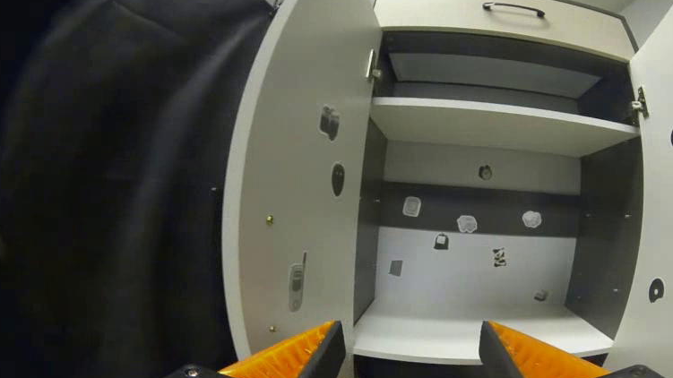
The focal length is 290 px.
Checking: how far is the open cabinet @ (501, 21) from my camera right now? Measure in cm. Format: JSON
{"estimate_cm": 33.7}
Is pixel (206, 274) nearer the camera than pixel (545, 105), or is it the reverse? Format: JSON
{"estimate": "pixel (545, 105)"}
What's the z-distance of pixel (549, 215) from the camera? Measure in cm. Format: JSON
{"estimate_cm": 51.1}
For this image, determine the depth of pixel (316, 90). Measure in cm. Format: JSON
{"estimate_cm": 24.5}
